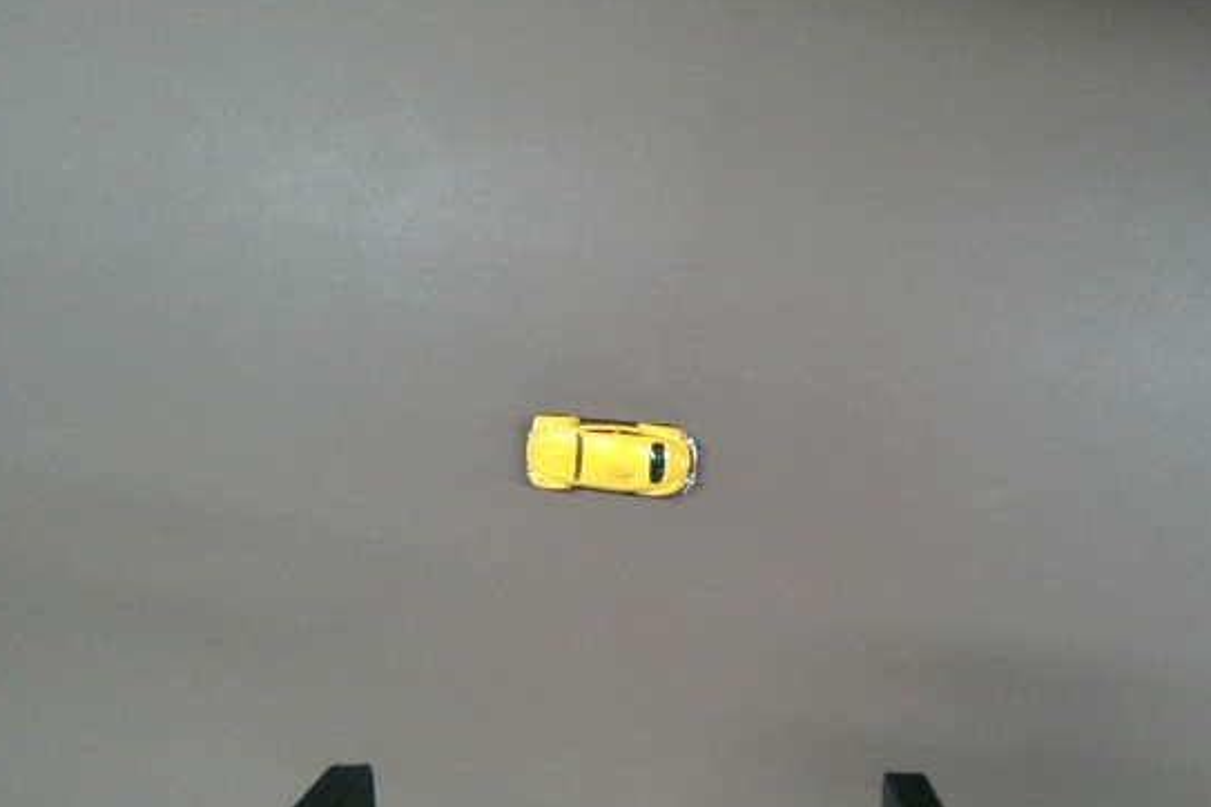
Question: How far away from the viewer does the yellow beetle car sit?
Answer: around 53.6 centimetres

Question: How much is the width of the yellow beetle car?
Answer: around 4.4 centimetres

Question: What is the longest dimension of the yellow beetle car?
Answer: around 10.6 centimetres

